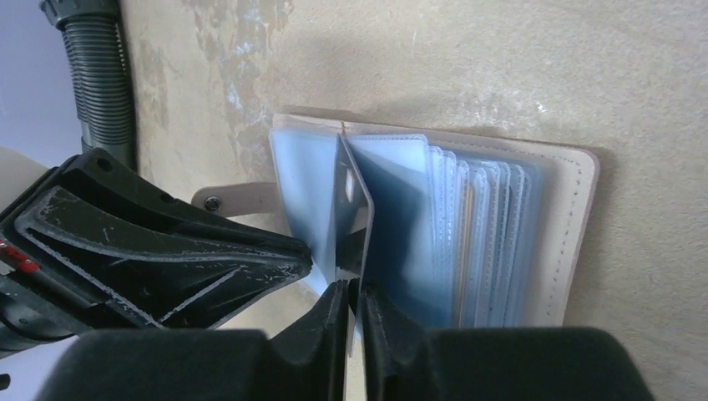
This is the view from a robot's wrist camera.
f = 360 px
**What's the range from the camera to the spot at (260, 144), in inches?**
9.2 inches

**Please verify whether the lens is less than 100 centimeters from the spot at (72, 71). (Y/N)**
Y

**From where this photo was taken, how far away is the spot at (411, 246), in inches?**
5.0 inches

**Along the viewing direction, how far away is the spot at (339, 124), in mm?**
170 millimeters

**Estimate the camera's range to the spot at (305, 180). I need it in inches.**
7.1 inches

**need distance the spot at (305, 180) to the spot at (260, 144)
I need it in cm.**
7.0 centimeters

